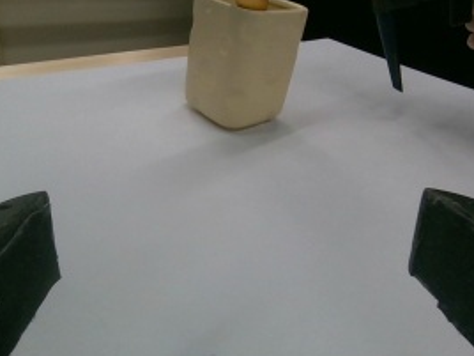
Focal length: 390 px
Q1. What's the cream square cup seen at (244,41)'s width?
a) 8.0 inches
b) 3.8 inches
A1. b

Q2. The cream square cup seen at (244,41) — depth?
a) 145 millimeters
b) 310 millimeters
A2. b

